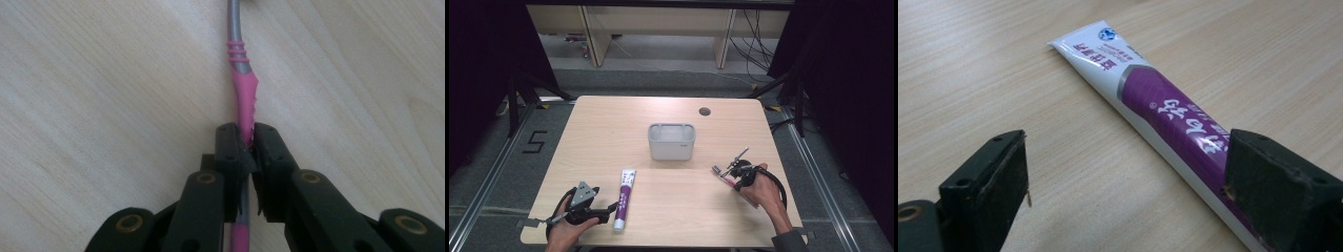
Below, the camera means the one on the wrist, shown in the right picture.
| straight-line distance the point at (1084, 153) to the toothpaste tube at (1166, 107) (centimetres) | 4.8 |
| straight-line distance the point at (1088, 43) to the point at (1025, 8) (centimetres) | 7.8 |
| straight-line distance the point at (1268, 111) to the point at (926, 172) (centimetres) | 19.1 |
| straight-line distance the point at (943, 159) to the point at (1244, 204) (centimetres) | 13.9 |
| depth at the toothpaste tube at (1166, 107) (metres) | 0.133 |
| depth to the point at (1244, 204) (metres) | 0.086 |
